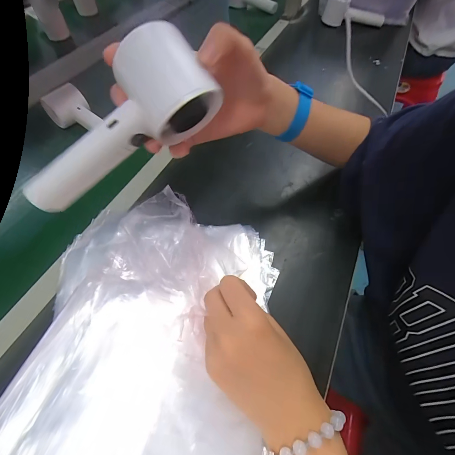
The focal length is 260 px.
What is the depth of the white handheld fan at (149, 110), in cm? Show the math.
Edge pixels: (23, 189), (199, 61)
Physical size ≈ 15.5 cm
Apparent size = √((199 − 23)² + (189 − 61)²) = 218 px
Distance = focal length × physical size / apparent size = 260 × 15.5 / 218 = 18.5 cm
